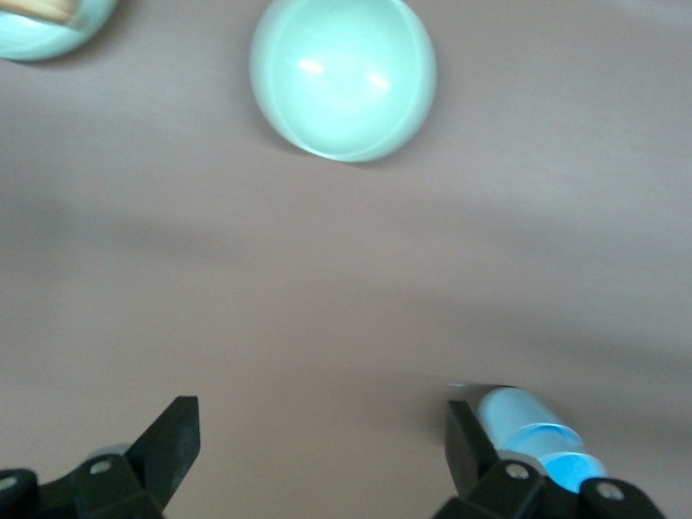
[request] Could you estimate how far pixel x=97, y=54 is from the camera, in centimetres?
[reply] 36.5 centimeters
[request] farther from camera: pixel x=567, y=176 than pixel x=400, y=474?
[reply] no
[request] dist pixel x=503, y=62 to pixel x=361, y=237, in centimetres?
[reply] 21.0 centimeters
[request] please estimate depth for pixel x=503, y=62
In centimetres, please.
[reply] 38.5 centimeters
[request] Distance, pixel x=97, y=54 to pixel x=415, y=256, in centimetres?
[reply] 34.6 centimeters
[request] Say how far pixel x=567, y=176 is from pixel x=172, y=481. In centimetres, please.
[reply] 42.7 centimeters
